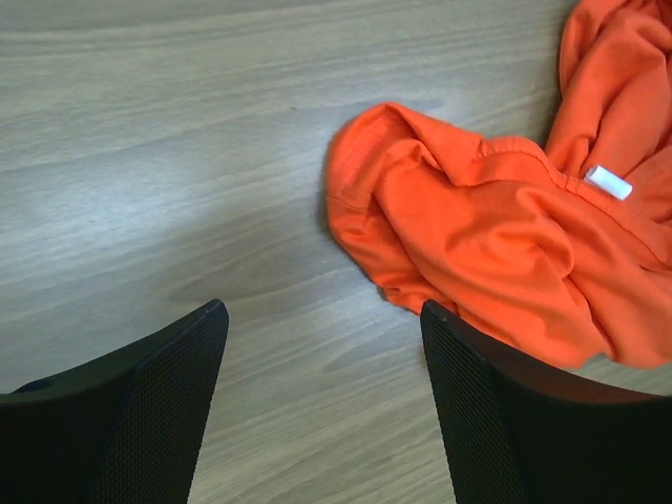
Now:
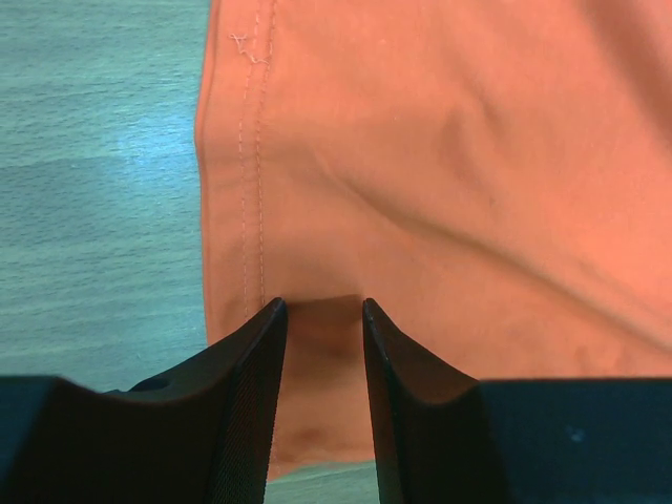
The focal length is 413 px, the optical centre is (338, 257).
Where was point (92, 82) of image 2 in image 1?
[20, 114]
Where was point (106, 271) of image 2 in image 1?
[51, 248]
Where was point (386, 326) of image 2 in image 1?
on the gripper
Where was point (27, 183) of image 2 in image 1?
out of view
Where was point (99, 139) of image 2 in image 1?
[31, 153]
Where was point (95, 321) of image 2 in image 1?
[47, 289]
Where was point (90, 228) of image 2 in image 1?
[34, 218]
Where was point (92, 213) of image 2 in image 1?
[34, 207]
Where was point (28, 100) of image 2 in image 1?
out of view
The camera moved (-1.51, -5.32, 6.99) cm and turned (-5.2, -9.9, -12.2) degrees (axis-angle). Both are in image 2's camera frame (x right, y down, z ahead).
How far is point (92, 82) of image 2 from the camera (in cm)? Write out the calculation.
In image 1: (20, 114)
Lens distortion: small
With the camera's turn undone = (20, 114) rotated by (5.2, 9.9, 12.2) degrees = (148, 34)
Shift in x = 148 − 92 = 56 px
Pixels from centre = 148 − 338 = -190 px
Depth = (focal length × move right − pixels from centre × move ahead) ÷ shift = (413 × (-1.51) − (-190) × 6.99) ÷ 56 = (-623.63 − (-1328.1)) ÷ 56 = 704.47 ÷ 56 = 12.6 cm
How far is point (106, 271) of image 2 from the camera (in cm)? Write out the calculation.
In image 1: (51, 248)
Lens distortion: small
With the camera's turn undone = (51, 248) rotated by (5.2, 9.9, 12.2) degrees = (154, 165)
Shift in y = 165 − 271 = -106 px
Pixels from centre = 165 − 257 = -92 px
Depth = (focal length × move down − pixels from centre × move ahead) ÷ shift = (413 × (-5.32) − (-92) × 6.99) ÷ (-106) = (-2197.16 − (-643.08)) ÷ (-106) = -1554.08 ÷ (-106) = 14.7 cm
